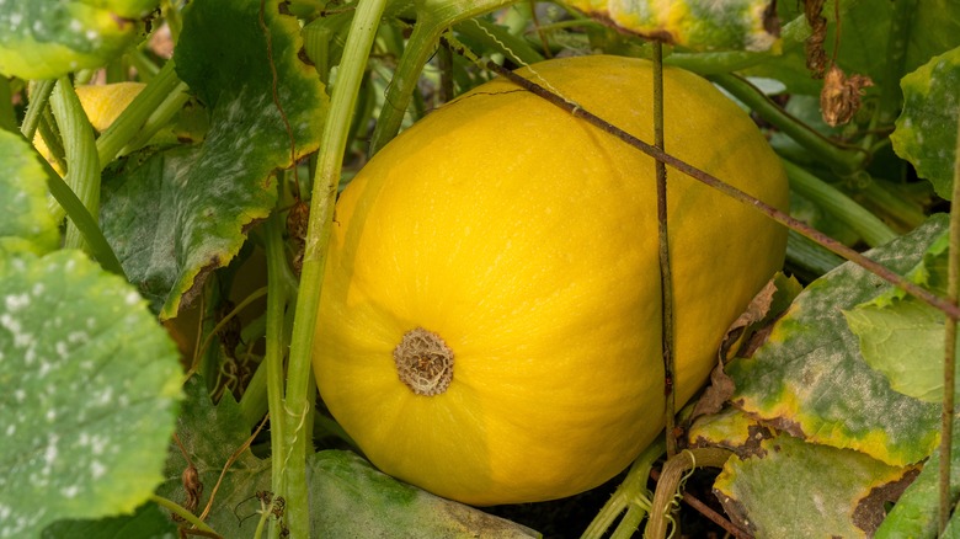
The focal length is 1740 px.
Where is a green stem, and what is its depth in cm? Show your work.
Position in the image: (78, 155)
Endpoints: (65, 76), (89, 250)
Size in pixels = √((89 - 65)² + (250 - 76)²) = 176 px
True size ≈ 8.7 cm
Depth = focal length × true size / size in pixels = 1740 × 8.7 / 176 = 86.0 cm
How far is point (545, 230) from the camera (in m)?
0.79
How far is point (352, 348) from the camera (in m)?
0.83
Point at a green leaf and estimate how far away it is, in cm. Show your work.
Position in the image: (837, 371)
Endpoints: (827, 444), (872, 250)
Size in pixels = √((872 - 827)² + (444 - 250)²) = 199 px
True size ≈ 9.3 cm
Depth = focal length × true size / size in pixels = 1740 × 9.3 / 199 = 81.3 cm
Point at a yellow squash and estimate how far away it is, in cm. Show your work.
Position in the image: (536, 282)
Endpoints: (355, 437), (739, 108)
Size in pixels = √((739 - 355)² + (437 - 108)²) = 506 px
True size ≈ 23.7 cm
Depth = focal length × true size / size in pixels = 1740 × 23.7 / 506 = 81.5 cm
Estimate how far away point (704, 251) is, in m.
0.82
